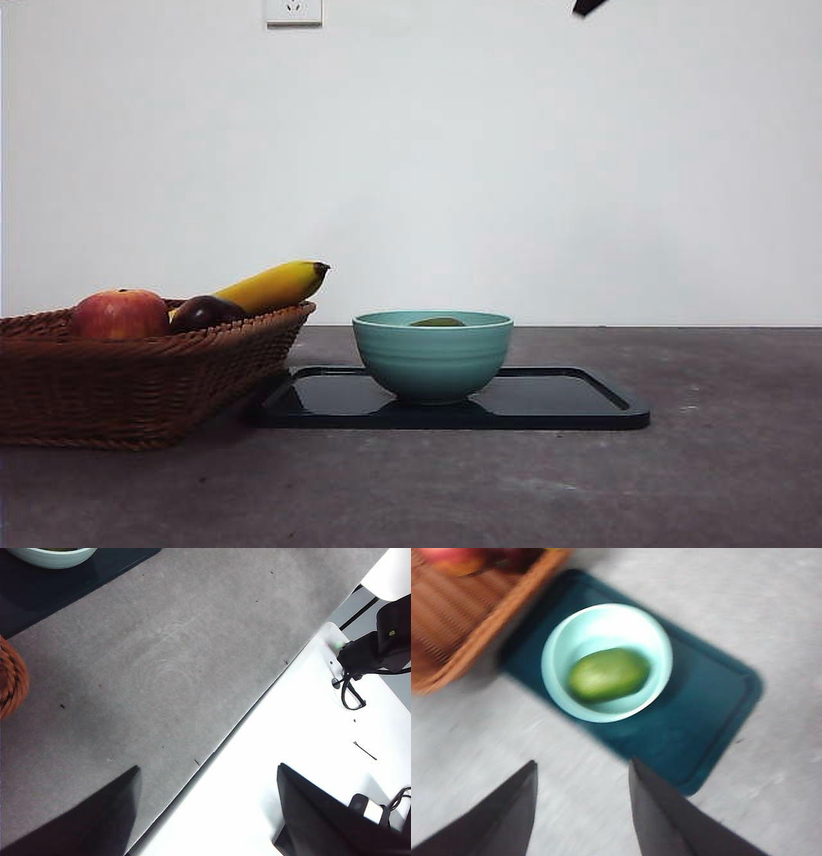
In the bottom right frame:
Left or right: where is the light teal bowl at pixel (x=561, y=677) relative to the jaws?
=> Left
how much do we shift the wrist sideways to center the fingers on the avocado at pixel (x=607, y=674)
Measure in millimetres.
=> 25 millimetres to the right
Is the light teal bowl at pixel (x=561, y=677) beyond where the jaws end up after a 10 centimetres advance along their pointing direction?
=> Yes
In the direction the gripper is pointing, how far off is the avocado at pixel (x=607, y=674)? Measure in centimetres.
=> 21.3 centimetres
